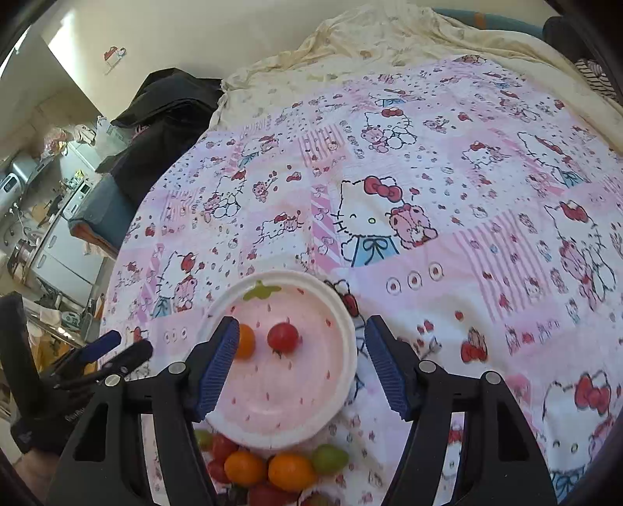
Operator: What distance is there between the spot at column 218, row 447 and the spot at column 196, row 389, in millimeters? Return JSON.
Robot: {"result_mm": 204}
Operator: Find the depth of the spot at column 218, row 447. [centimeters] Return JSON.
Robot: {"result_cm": 18.4}
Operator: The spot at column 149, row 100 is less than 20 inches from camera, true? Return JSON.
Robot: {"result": false}
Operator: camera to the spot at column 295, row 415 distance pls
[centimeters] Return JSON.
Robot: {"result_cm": 20.0}
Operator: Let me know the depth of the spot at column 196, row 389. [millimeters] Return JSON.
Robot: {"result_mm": 66}
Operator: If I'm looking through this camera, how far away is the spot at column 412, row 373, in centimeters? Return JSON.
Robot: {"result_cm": 7.0}
